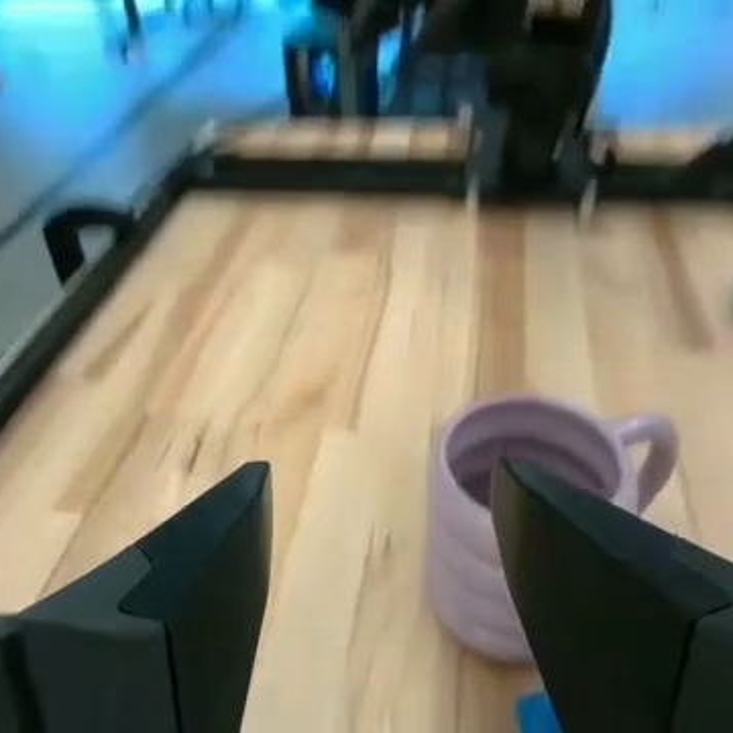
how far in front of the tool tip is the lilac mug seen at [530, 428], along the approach 18.0 cm
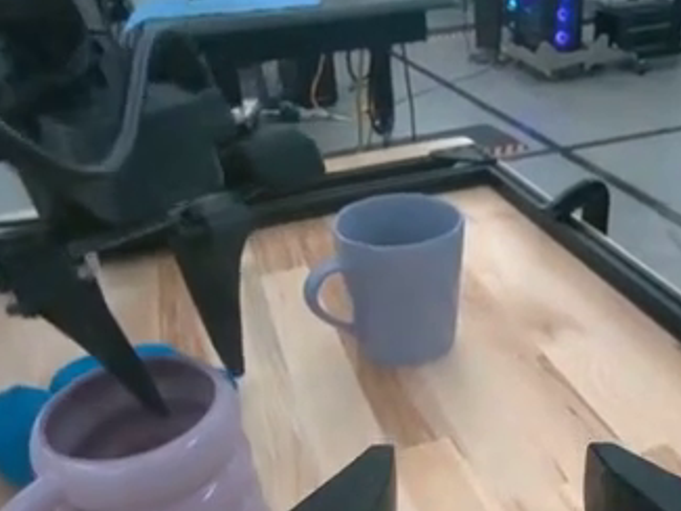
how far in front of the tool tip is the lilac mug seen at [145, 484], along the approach 13.3 cm
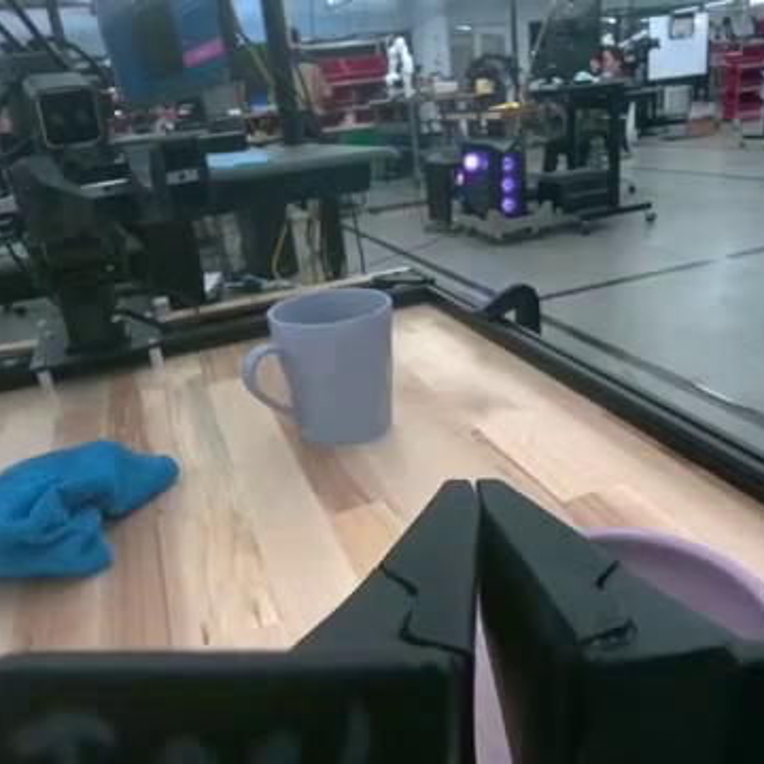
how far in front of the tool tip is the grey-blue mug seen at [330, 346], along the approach 34.8 cm
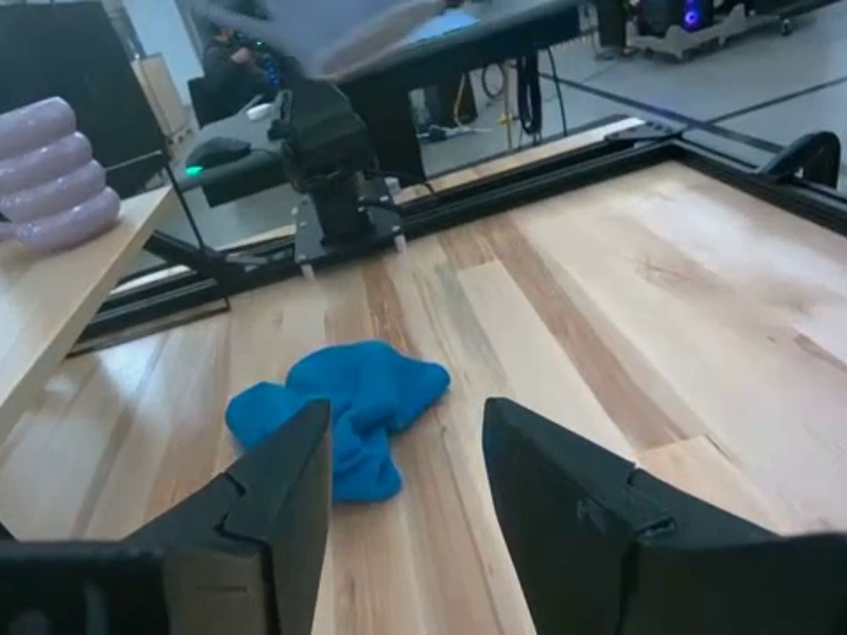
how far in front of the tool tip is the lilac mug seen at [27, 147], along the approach 34.9 cm
